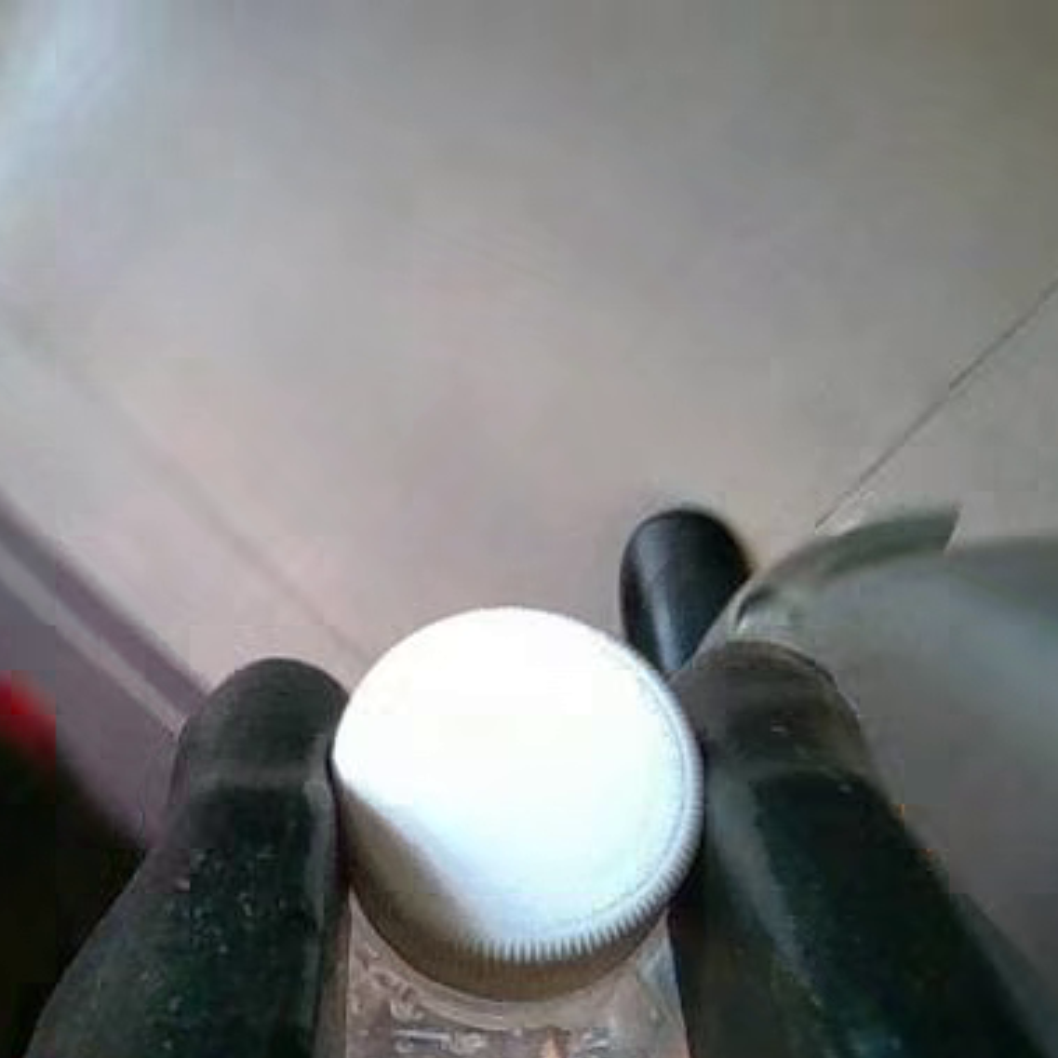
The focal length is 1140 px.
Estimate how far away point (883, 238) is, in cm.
59.4
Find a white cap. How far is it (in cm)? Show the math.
Position in the image: (515, 755)
Opposite edges: (490, 609), (554, 992)
Apparent size = sqrt((554 - 490)**2 + (992 - 609)**2) = 388 px
Physical size ~ 2.9 cm
Depth = focal length * physical size / apparent size = 1140 * 2.9 / 388 = 8.5 cm
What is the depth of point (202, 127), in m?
0.65
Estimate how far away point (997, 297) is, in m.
0.59
